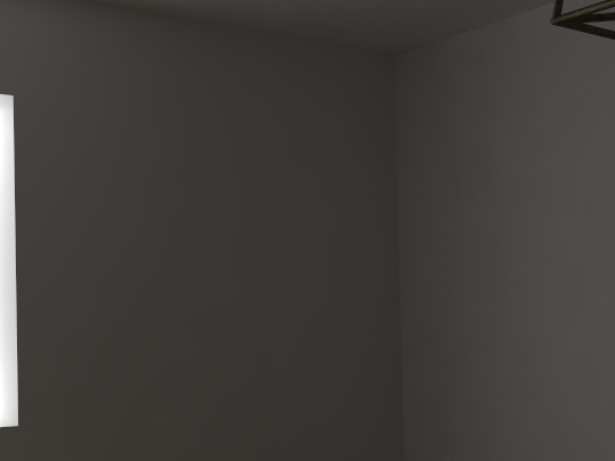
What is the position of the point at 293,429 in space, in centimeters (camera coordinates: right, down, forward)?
(-6, 90, 451)

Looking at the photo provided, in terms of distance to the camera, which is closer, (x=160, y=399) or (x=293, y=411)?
(x=160, y=399)

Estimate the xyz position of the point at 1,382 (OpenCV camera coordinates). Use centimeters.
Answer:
(-119, 59, 381)

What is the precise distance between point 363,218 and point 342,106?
54cm

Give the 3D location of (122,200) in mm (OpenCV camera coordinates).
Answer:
(-753, -123, 4066)

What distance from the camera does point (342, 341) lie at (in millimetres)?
4742

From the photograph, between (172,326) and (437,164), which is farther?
(437,164)

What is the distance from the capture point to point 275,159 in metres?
4.59

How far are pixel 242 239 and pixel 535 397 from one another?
56.2 inches

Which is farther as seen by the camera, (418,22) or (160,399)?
(418,22)

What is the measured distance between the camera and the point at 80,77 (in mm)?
3999

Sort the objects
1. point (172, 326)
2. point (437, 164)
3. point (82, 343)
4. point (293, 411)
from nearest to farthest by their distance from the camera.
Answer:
1. point (82, 343)
2. point (172, 326)
3. point (293, 411)
4. point (437, 164)

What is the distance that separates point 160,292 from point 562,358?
1685 millimetres

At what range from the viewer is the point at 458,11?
14.6 feet

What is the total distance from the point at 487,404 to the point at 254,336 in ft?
3.57

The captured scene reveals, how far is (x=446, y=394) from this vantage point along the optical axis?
4.74m

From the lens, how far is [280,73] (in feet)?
15.3

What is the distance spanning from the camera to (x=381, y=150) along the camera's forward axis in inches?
197

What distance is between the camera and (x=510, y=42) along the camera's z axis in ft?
15.0

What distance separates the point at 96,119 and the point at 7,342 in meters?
0.96

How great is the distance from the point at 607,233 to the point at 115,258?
6.44 ft

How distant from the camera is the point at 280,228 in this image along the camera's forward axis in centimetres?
457

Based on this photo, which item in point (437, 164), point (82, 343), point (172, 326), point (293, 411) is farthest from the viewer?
point (437, 164)
